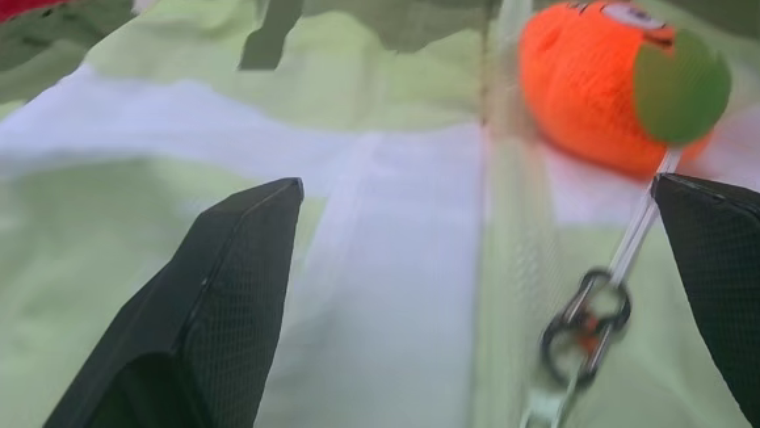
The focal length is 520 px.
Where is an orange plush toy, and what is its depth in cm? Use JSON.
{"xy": [617, 92], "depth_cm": 16.5}
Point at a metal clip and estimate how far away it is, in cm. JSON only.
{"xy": [591, 331], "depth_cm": 13.5}
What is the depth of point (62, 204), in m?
0.171
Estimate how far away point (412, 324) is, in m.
0.138
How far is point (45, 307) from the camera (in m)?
0.150
